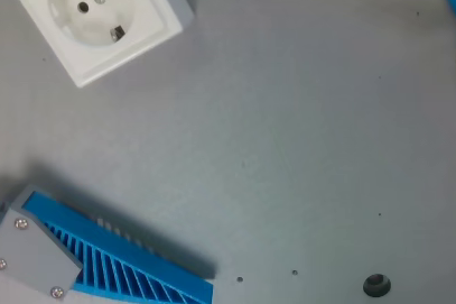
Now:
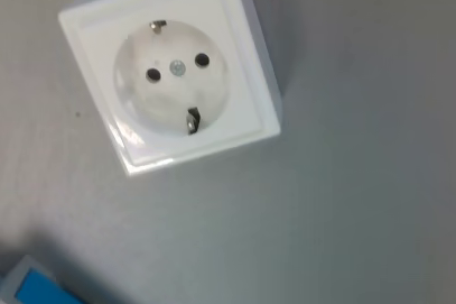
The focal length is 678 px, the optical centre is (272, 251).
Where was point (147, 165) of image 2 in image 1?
[91, 76]
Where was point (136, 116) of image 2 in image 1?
[73, 37]
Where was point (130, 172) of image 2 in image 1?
[80, 84]
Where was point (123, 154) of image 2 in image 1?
[71, 69]
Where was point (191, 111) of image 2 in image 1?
[116, 29]
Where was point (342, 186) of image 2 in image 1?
[259, 78]
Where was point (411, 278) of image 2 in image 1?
[336, 146]
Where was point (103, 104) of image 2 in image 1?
[47, 33]
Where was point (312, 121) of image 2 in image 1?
[222, 28]
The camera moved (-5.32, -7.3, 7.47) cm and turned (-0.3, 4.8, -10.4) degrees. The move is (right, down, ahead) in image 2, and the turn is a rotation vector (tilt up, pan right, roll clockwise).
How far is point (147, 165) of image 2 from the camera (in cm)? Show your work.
In image 1: (91, 76)
Lens distortion: small
Corrected for the turn = (91, 76) rotated by (0.3, -4.8, 10.4) degrees = (65, 32)
Shift in y = 32 - 165 = -133 px
Pixels from centre = 32 - 251 = -219 px
Depth = (focal length * move down - pixels from centre * move ahead) / shift = (678 * (-7.3) - (-219) * 7.47) / (-133) = (-4949.4 - (-1635.93)) / (-133) = -3313.47 / (-133) = 24.9 cm
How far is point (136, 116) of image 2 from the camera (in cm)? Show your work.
In image 1: (73, 37)
Lens distortion: small
Corrected for the turn = (73, 37) rotated by (0.3, -4.8, 10.4) degrees = (54, -11)
Shift in y = -11 - 116 = -127 px
Pixels from centre = -11 - 251 = -262 px
Depth = (focal length * move down - pixels from centre * move ahead) / shift = (678 * (-7.3) - (-262) * 7.47) / (-127) = (-4949.4 - (-1957.14)) / (-127) = -2992.26 / (-127) = 23.6 cm
